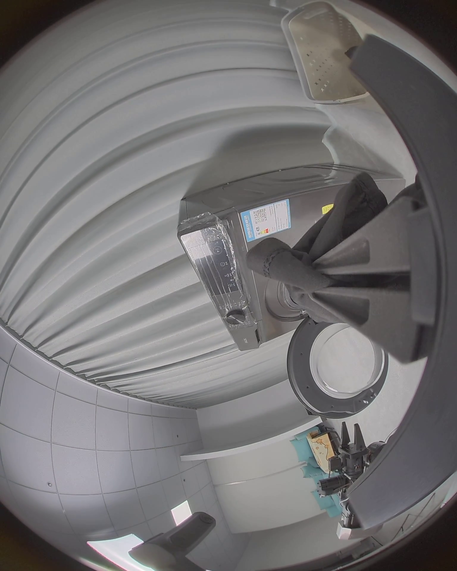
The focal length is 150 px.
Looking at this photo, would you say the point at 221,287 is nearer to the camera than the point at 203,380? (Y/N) Y
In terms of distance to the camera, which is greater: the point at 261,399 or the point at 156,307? The point at 261,399
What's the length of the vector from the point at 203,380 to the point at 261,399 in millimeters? 2452 mm
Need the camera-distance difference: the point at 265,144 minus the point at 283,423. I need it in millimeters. -2267 mm
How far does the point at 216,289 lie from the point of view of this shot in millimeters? 392 mm
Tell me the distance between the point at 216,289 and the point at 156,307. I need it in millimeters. 761 mm
